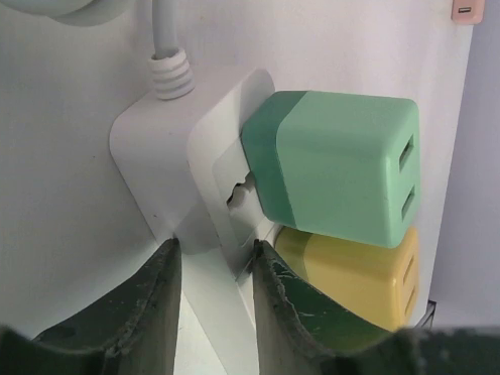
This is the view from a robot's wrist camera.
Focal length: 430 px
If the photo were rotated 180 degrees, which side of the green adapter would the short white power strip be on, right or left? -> Right
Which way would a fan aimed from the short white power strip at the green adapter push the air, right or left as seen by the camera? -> Right
